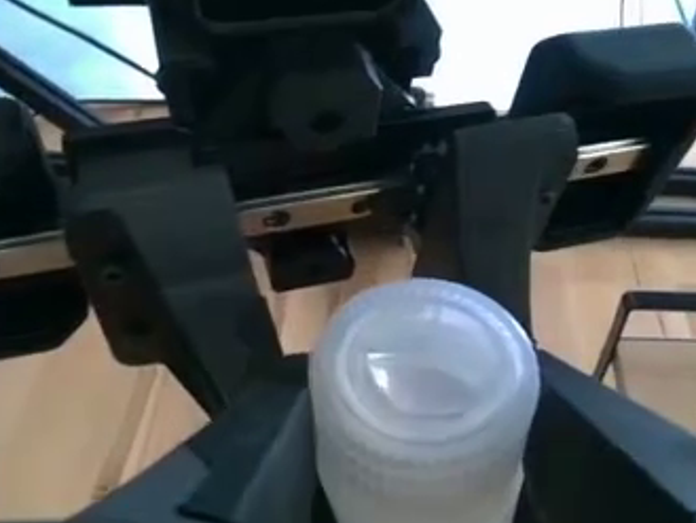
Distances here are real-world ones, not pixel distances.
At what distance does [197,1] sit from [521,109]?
77 mm

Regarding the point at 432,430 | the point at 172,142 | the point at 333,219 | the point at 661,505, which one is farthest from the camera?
the point at 333,219

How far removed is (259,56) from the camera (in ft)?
0.418

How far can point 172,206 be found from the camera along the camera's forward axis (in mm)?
114

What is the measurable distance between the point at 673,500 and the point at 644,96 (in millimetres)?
101

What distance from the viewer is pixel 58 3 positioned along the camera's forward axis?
886 mm

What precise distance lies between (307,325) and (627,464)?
0.468 m

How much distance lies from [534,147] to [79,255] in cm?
8.8

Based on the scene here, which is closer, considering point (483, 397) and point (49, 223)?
point (483, 397)

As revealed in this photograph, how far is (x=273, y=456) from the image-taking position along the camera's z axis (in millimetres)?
71

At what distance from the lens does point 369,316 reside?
0.098 meters

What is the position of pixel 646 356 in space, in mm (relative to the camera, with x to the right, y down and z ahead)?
(143, 46, 324)

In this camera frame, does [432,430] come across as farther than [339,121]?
No

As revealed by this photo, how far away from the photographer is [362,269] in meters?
0.565

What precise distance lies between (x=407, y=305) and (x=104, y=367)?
0.457m

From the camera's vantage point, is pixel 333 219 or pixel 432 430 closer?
pixel 432 430

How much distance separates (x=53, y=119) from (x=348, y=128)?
18.42 inches

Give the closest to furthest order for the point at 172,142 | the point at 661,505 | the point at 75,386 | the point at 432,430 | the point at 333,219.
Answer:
the point at 661,505, the point at 432,430, the point at 172,142, the point at 333,219, the point at 75,386

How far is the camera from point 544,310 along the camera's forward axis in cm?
53.2

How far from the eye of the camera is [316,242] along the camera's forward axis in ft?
0.479

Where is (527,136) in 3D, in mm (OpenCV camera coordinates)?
(36, -25, 137)

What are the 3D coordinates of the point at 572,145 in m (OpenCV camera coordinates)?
(0.046, -0.024, 0.140)

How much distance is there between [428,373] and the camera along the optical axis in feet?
0.304
